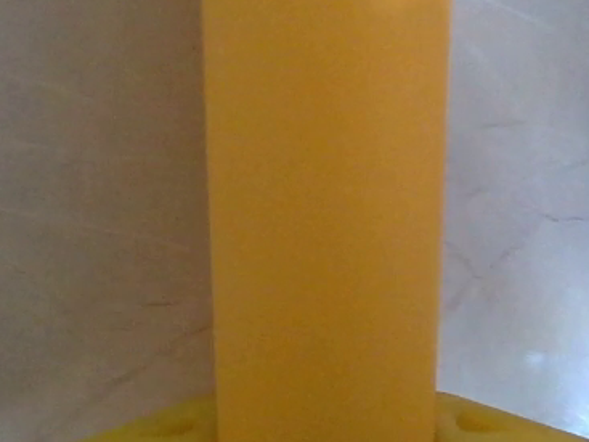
### Can you tell if the surface at (12, 36) is more than 40 mm away from the camera?
Yes.

### Checking: how far is the surface at (411, 290) from my camera right now?
64 mm.

### the camera and the surface at (546, 286) less than 400 mm apart?
Yes.

### which of the surface at (219, 413) and the surface at (446, 285) does the camera see from farther away
The surface at (446, 285).

### The surface at (169, 180) — depth?
107 mm.

